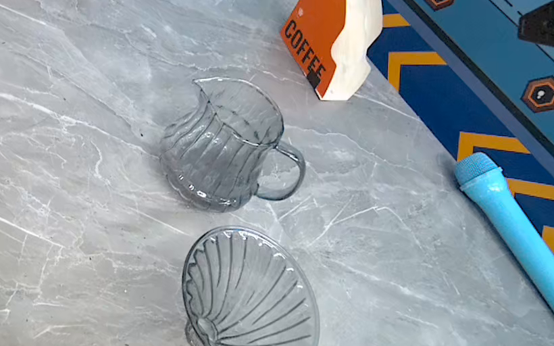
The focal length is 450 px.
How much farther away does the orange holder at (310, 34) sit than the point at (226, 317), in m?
0.301 m
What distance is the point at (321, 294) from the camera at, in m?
0.495 m
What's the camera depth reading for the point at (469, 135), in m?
0.842 m
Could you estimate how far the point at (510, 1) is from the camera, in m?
0.779 m
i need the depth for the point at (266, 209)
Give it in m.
0.517 m
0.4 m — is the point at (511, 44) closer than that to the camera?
No
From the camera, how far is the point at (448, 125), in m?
0.857 m
